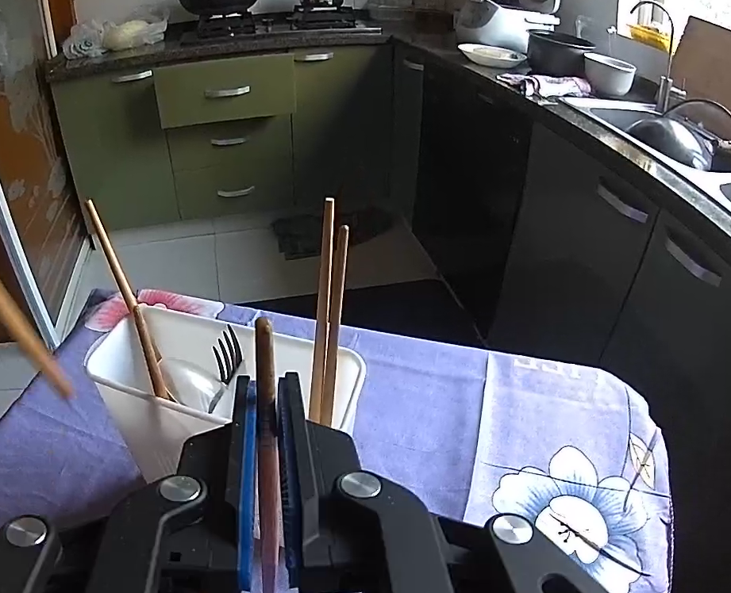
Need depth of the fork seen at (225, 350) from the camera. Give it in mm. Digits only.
262

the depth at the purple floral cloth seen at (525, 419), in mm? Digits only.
423

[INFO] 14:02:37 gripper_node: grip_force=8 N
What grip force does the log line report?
8 N

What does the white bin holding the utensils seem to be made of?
It seems to be made of plastic.

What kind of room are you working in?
A kitchen

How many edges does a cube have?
12 edges

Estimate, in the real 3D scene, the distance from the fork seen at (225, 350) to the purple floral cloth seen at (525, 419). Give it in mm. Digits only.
289

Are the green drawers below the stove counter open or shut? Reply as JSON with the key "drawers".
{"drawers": "shut"}

